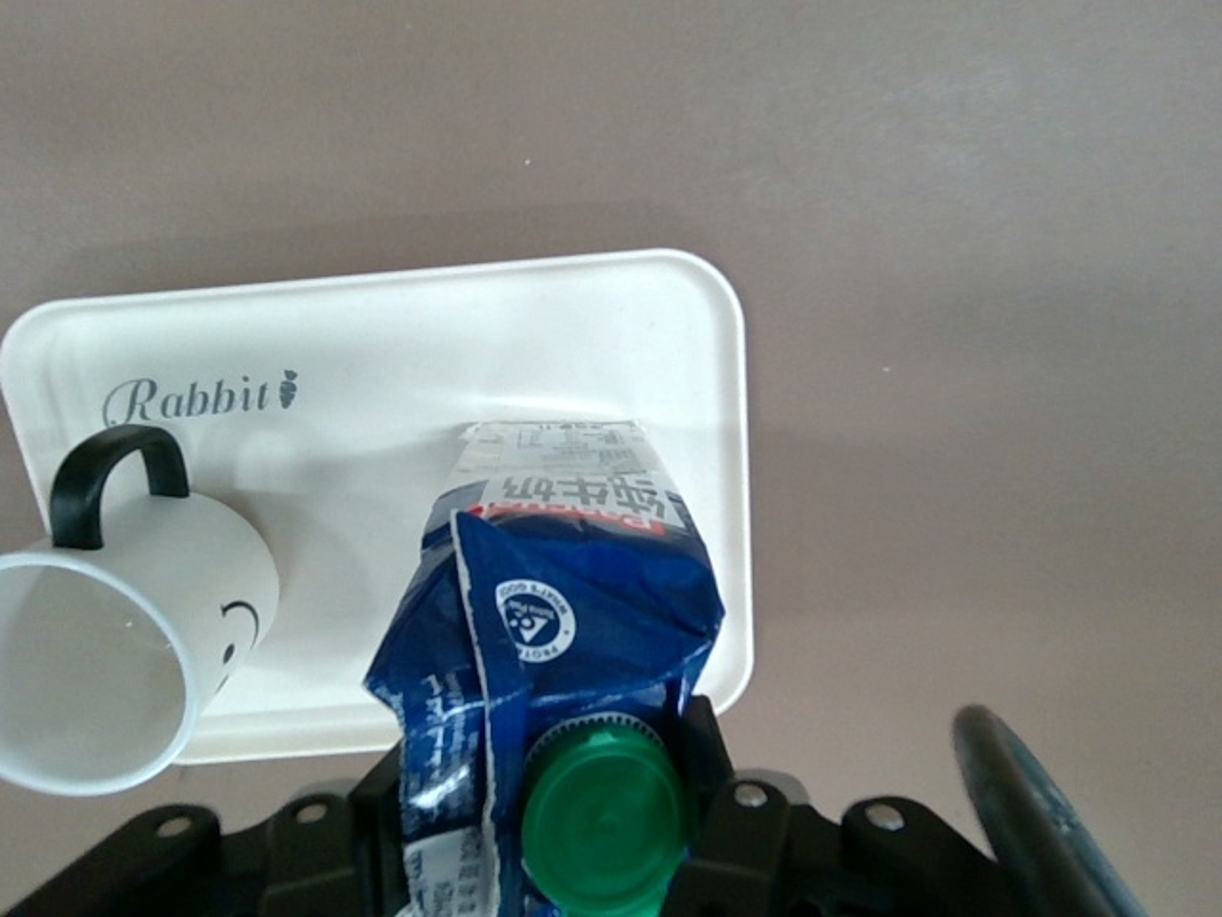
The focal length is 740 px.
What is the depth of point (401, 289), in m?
0.302
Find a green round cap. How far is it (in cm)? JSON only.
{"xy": [604, 822], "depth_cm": 13.0}
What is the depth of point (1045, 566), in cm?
34.8
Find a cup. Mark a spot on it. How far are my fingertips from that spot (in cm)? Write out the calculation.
Where the fingertips would meet: pixel (566, 730), depth ≈ 16.4 cm
Cup: pixel (125, 629), depth ≈ 32.1 cm
Ahead = object depth − fingertip depth = 32.1 − 16.4 = 15.7 cm
Right of the fingertips ≈ -20.4 cm
Down from the fingertips ≈ 1.4 cm
Straight-line distance = √(ahead² + right² + down²) = √(15.7² + (-20.4)² + 1.4²) = 25.8 cm
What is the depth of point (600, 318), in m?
0.305
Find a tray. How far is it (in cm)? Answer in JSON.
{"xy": [316, 400], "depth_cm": 31.4}
